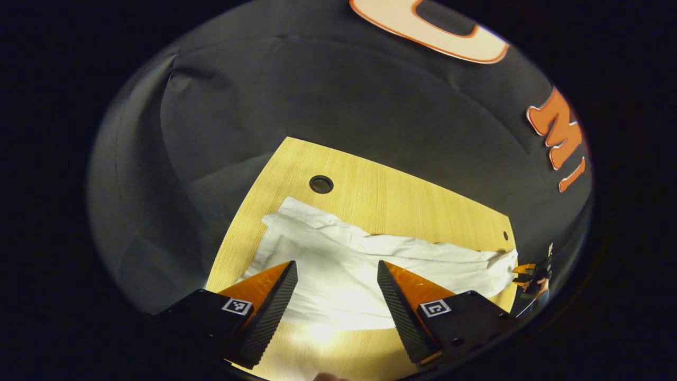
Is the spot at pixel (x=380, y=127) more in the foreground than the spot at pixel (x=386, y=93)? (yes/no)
No.
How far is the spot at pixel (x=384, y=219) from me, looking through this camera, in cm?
38.6
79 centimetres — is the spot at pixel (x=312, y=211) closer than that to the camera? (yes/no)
Yes.
